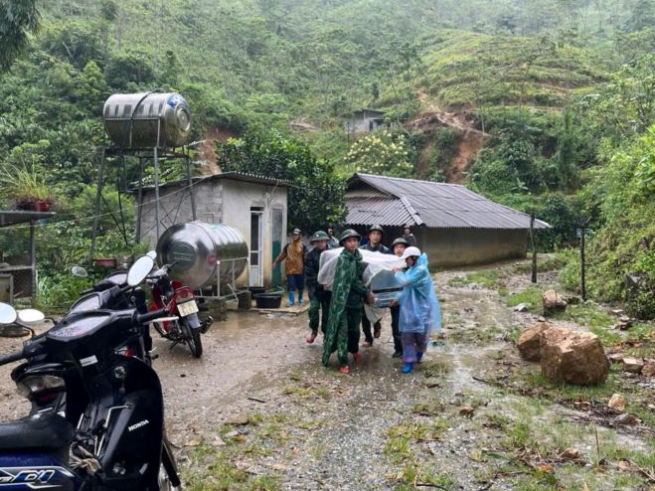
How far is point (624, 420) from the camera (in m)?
5.238
